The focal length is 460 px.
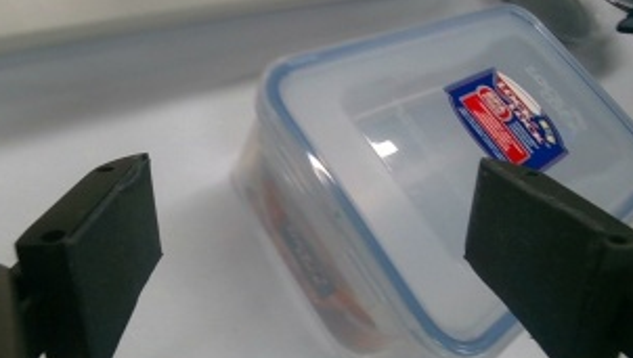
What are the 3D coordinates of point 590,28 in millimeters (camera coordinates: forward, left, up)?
(449, -255, 141)

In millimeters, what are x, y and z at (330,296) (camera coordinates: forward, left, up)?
(177, -5, -46)

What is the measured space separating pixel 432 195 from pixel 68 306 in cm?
12.8

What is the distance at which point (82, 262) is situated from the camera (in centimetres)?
7.1

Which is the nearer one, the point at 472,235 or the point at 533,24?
the point at 472,235

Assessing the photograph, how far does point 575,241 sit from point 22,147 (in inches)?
7.80

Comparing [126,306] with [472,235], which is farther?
[472,235]

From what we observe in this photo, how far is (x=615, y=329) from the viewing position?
8.1 cm

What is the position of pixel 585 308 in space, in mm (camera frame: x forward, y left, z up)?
(80, -46, -22)

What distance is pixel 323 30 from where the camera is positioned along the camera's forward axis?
29.9 cm

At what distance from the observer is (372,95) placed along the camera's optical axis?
181 millimetres

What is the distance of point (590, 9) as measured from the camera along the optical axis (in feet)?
1.532

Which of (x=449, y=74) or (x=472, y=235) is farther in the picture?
(x=449, y=74)

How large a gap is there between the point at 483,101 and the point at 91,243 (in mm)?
178

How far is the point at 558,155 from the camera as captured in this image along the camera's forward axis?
0.690ft

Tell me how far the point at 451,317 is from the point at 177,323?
10.2cm

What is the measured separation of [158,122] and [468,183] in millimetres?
142

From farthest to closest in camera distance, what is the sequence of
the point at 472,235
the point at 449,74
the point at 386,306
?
1. the point at 449,74
2. the point at 386,306
3. the point at 472,235

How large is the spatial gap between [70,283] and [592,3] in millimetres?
545

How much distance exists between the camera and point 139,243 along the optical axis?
9.6cm

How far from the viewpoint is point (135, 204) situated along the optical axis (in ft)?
0.311

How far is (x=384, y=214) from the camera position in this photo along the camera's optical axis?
0.510 ft

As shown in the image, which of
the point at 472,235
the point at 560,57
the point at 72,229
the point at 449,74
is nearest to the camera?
the point at 72,229
